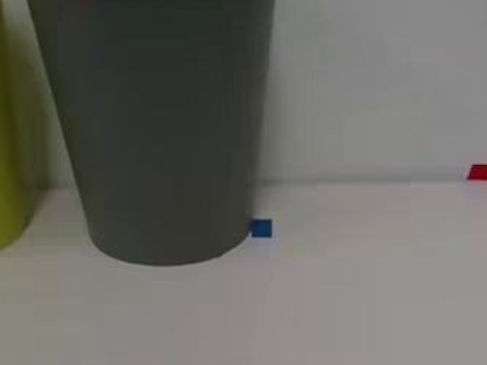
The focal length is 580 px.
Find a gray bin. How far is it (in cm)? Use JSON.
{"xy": [161, 102], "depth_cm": 41.5}
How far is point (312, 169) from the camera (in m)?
0.638
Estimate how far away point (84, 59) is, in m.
0.405
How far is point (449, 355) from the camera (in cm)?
37.8
